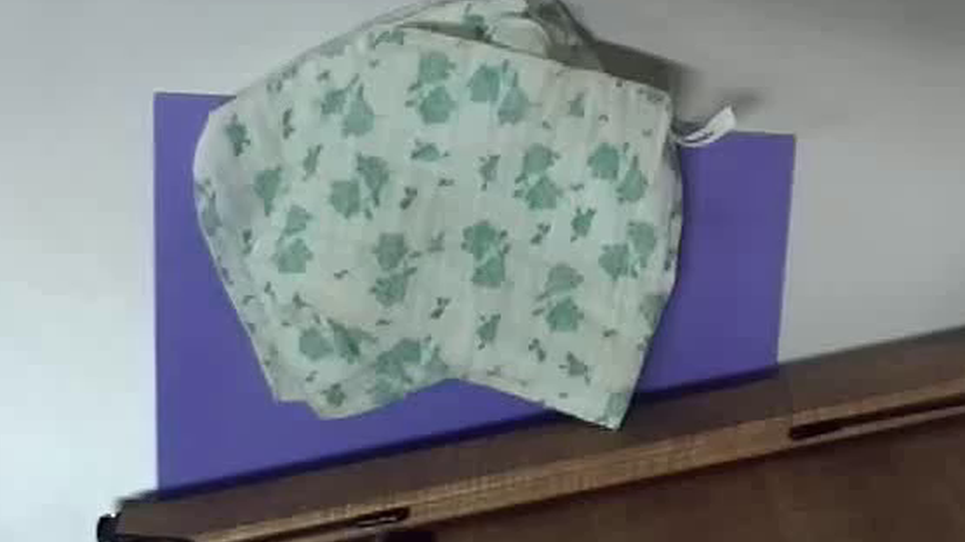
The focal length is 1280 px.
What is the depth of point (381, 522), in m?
0.50
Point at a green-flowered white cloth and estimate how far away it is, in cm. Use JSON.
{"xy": [439, 179], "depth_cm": 48.8}
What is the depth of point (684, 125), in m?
0.52
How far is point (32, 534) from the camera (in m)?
0.54
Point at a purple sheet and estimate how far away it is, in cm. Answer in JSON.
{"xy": [230, 431], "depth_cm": 53.2}
